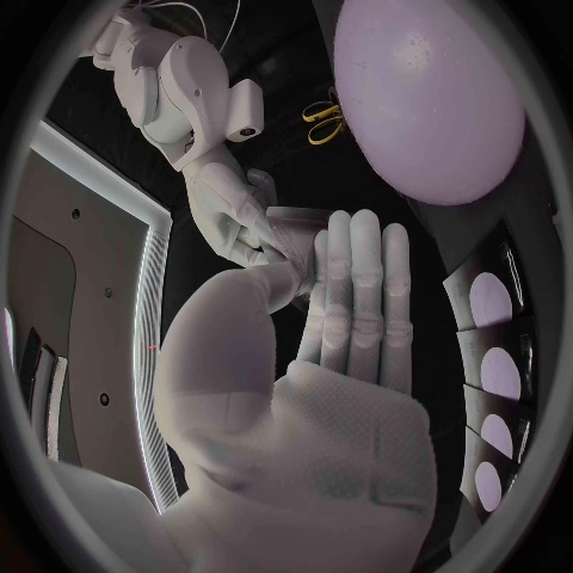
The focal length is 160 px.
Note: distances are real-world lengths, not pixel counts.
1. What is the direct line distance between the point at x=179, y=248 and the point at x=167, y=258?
21.7 cm
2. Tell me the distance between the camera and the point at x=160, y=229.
112.4 cm
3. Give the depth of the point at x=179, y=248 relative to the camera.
107.9 cm
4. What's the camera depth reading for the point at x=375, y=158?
10.1 cm
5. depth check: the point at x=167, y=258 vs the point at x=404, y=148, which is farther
the point at x=167, y=258
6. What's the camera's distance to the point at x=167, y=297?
108.0 cm
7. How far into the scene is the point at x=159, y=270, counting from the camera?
111.4 cm
